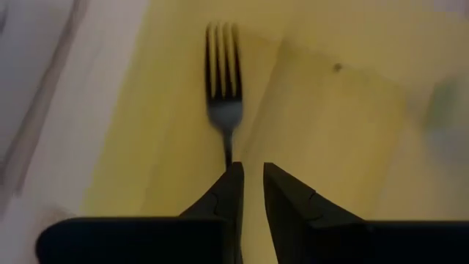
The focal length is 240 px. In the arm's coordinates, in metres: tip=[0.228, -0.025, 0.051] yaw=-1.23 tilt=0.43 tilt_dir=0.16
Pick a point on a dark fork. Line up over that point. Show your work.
Dark fork: at (223, 102)
Going straight down, the gripper lands at: (243, 167)
Gap right in the image ≈ -0.015 m
Gap up in the image ≈ 0.046 m
Image right, in the arm's axes = (cos(yaw), sin(yaw)) = (cos(-1.23), sin(-1.23)) = (0.334, -0.942)
Image up, in the arm's axes = (-sin(yaw), cos(yaw)) = (0.942, 0.334)
Move = gap right * image right + gap up * image up = -0.015 * (0.334, -0.942) + 0.046 * (0.942, 0.334) = (0.038, 0.029) m
Goal = tip + move = (0.228, -0.025) + (0.038, 0.029) = (0.266, 0.004) m
Length of the move = sqrt(0.038^2 + 0.029^2) = 0.048 m
Lined up before moving (within 0.02 m)? 0.048 >= 0.02, so no
